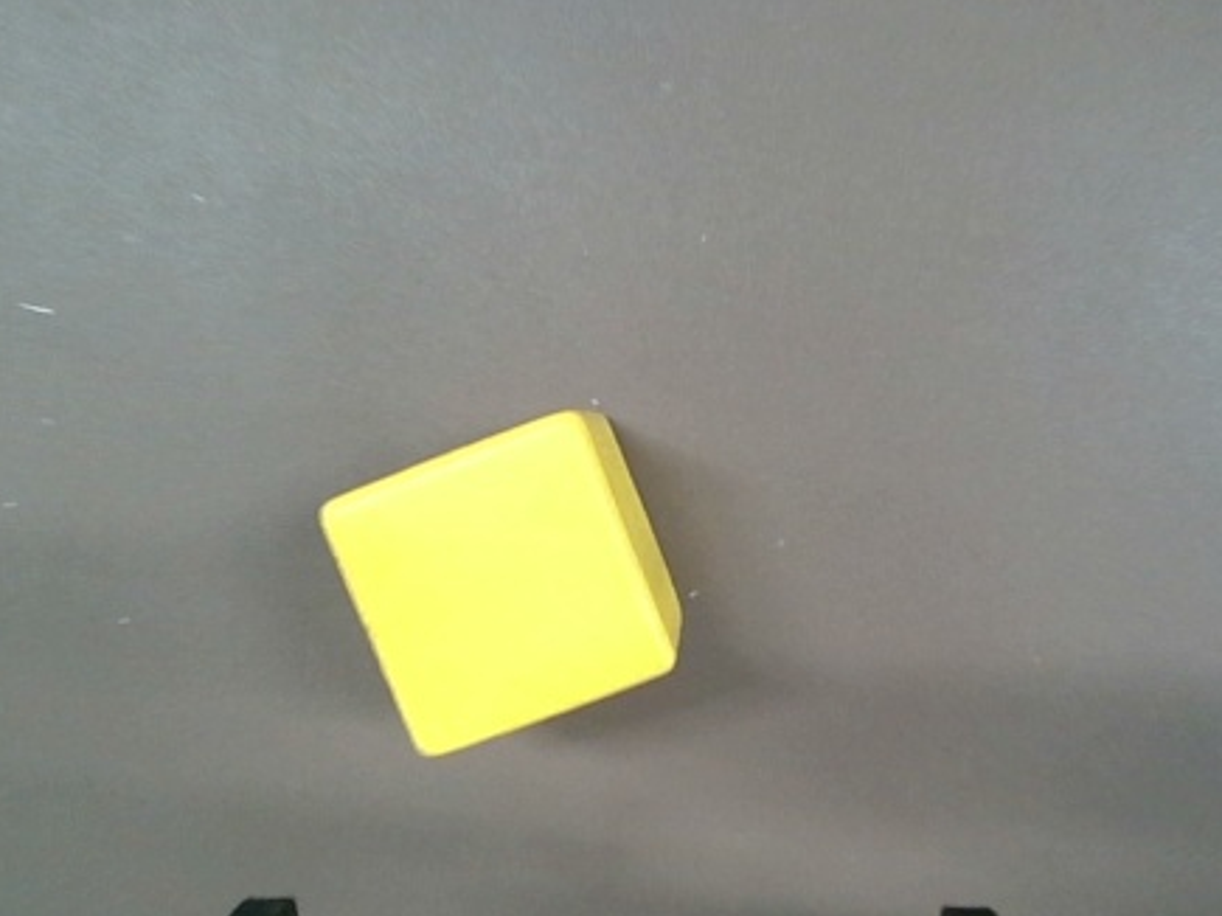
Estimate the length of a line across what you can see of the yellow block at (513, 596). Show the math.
Physical size ≈ 5.0 cm
Endpoints: (457, 450), (558, 712)
Size in pixels = √((558 - 457)² + (712 - 450)²) = 281 px
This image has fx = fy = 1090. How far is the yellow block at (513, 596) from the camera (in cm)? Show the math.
Depth = focal length × physical size / size in pixels = 1090 × 5.0 / 281 = 19.4 cm
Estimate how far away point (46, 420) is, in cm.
23.5
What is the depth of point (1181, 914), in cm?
24.7
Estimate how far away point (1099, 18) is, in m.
0.22
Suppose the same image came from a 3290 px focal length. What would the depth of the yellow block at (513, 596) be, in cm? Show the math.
Depth = focal length × physical size / size in pixels = 3290 × 5.0 / 281 = 58.5 cm
